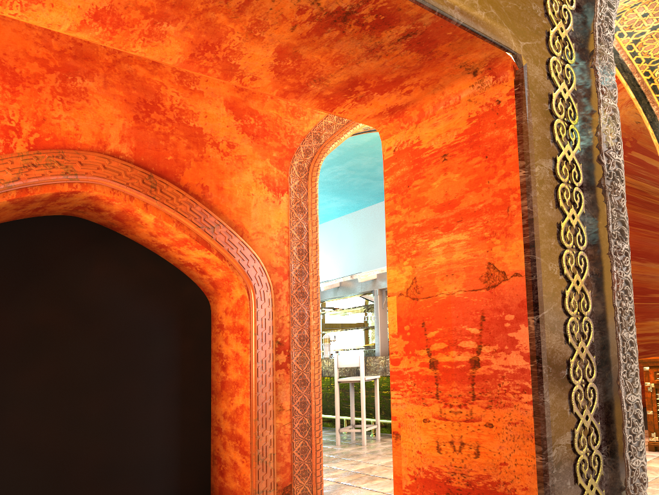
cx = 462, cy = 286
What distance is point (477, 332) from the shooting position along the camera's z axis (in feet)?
9.24

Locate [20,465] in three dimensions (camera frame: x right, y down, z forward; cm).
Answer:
(-340, 138, 426)

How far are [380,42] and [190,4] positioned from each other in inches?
30.4

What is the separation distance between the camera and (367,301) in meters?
11.7

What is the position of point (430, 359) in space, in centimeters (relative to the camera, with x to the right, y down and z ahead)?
(-16, 41, 305)

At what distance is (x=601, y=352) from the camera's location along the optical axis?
9.63 feet

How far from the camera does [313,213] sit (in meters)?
5.35

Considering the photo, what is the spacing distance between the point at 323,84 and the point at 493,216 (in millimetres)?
1133

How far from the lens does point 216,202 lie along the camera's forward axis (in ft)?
15.6

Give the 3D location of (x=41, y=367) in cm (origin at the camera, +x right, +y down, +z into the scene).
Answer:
(-337, 65, 442)

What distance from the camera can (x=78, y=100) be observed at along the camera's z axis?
4095mm

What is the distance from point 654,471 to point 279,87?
15.4 feet

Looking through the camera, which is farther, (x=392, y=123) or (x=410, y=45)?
(x=392, y=123)

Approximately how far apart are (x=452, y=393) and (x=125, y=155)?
3339mm

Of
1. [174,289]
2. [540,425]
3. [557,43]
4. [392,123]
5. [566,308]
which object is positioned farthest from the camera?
[174,289]

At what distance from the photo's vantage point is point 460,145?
2965 mm

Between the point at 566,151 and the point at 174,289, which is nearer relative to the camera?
the point at 566,151

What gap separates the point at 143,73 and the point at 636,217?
8543 millimetres

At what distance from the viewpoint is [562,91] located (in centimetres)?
291

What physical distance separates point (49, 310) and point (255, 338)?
1621 mm

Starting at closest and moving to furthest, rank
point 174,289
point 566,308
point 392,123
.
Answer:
1. point 566,308
2. point 392,123
3. point 174,289

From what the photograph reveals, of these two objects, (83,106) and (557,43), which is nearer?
(557,43)

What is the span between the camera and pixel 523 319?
2.62 meters
